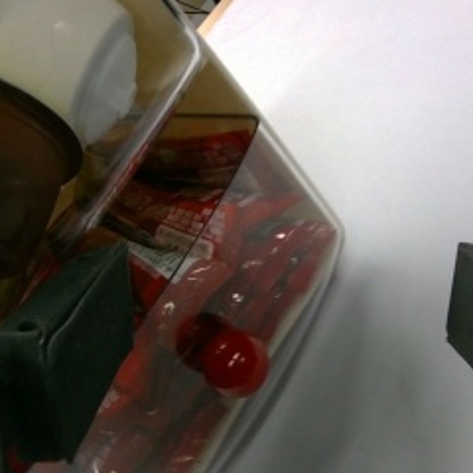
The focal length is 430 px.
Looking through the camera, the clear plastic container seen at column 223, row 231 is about 0.121m away.
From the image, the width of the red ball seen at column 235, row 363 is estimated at 0.017m.
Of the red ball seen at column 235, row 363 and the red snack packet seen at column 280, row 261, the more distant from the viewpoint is the red snack packet.
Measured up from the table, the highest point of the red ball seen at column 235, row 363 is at 0.061m.
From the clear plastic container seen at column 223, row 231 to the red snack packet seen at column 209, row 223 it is 0.005m.
